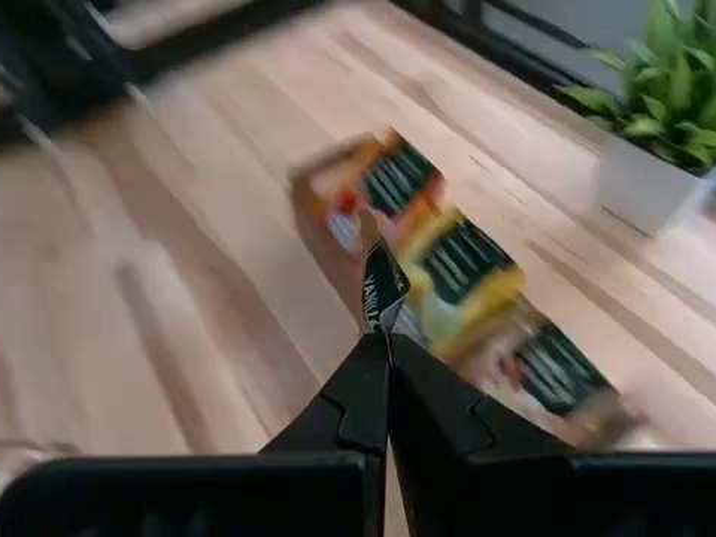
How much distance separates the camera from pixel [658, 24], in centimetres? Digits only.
26.4

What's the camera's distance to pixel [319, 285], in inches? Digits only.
13.8

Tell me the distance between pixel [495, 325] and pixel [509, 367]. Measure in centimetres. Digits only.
2.4

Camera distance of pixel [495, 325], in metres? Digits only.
0.263

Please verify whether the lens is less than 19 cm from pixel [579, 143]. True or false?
false

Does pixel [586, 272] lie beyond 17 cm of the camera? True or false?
true

